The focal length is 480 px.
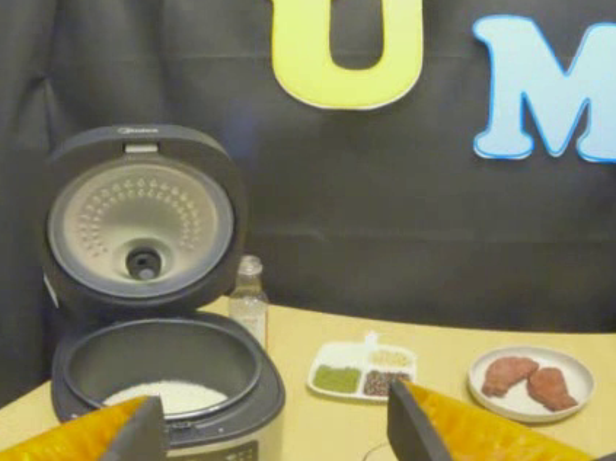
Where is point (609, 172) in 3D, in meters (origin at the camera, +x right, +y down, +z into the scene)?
(0.647, -0.117, 0.838)

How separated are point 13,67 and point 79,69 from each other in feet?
0.532

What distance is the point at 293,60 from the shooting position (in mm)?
885

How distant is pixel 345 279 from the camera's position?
100.2 cm

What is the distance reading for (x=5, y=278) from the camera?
88.6 cm

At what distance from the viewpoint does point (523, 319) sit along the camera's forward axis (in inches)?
37.89

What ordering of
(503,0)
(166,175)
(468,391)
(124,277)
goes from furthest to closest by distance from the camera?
(503,0), (468,391), (124,277), (166,175)

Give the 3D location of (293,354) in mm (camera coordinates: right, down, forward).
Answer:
(-24, 256, 818)

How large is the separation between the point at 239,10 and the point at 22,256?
31.45 inches

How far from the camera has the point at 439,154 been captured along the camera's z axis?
89.4 centimetres

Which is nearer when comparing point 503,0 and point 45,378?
point 503,0

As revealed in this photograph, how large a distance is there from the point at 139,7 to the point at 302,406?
3.249ft

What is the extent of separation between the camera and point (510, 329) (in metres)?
0.973

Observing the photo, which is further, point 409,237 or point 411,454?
point 409,237

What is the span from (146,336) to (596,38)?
103.0 cm

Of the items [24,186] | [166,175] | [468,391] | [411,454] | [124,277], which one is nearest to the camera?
[411,454]

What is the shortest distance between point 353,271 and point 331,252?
0.219ft

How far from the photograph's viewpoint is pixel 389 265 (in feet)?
3.201

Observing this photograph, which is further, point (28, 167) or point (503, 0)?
point (28, 167)

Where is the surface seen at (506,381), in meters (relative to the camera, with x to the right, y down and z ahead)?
(0.325, 0.291, 0.684)

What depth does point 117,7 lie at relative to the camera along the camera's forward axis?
89.7 centimetres

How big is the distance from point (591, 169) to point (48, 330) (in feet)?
4.330

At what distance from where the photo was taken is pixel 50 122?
957mm
